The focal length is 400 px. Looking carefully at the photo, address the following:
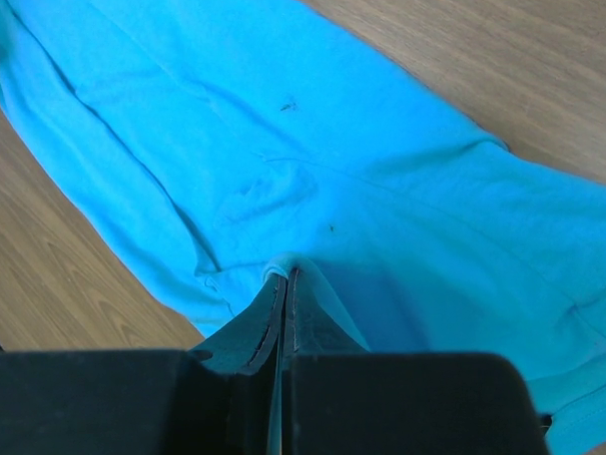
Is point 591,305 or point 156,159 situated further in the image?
point 156,159

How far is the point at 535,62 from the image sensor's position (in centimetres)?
19.2

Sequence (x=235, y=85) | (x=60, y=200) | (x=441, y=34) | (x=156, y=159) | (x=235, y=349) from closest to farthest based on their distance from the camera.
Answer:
(x=235, y=349) < (x=441, y=34) < (x=235, y=85) < (x=156, y=159) < (x=60, y=200)

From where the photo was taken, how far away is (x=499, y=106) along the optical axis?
0.663 ft

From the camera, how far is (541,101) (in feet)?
0.634

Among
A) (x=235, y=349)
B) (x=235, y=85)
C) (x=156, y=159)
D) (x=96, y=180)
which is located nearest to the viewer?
(x=235, y=349)

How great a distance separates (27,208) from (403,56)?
0.405 metres

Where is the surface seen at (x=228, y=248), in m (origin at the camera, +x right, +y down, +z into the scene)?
(-0.054, 0.015, 0.290)

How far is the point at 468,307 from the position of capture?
0.215m

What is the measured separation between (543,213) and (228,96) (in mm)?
203

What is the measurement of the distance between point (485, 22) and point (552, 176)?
0.280 ft

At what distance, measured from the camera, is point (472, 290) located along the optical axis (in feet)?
0.698

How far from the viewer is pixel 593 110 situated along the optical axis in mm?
184

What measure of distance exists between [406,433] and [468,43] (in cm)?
22.2

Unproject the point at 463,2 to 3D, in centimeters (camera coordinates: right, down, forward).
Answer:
(8.3, -11.6, 20.3)

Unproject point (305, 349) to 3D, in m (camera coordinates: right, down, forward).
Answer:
(0.000, 0.024, 0.077)

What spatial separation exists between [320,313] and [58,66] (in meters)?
0.382

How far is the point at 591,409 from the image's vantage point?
0.199 meters

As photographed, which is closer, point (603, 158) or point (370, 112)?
point (603, 158)

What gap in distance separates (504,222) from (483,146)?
0.133 ft

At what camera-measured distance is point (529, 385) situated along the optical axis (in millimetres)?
210

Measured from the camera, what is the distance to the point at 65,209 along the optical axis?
0.384m
